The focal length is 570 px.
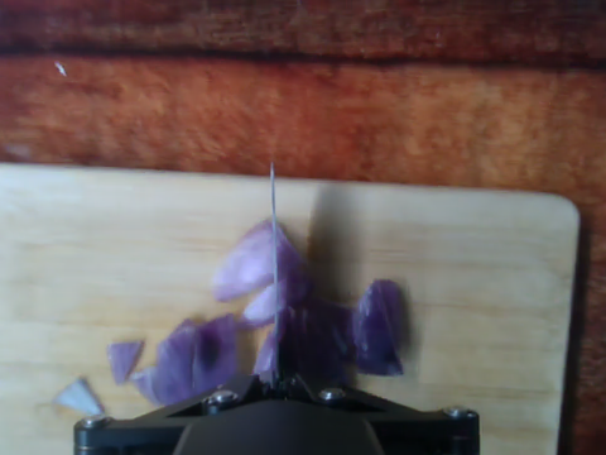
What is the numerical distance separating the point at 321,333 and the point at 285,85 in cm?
12.8

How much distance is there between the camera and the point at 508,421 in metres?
0.29

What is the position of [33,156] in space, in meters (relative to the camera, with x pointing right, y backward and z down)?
(-0.141, -0.296, -0.037)

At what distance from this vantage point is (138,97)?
11.64 inches

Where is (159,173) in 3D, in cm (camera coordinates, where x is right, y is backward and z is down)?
(-7.2, -28.5, -2.7)

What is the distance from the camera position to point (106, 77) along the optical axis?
0.29m

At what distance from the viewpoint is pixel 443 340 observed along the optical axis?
28.8 centimetres

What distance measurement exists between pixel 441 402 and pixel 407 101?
154 millimetres

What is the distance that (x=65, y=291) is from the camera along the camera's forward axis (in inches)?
11.18

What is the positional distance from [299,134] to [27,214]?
0.14 m

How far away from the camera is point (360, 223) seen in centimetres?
28.5

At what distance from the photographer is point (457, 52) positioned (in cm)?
29.6

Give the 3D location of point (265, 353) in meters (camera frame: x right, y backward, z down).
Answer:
(-0.019, -0.285, 0.063)

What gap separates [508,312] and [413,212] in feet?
0.23

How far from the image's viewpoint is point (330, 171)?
0.30 metres

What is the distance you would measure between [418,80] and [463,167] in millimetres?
51

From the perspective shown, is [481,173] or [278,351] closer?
[278,351]

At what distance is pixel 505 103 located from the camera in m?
0.30

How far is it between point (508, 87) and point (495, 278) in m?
0.10
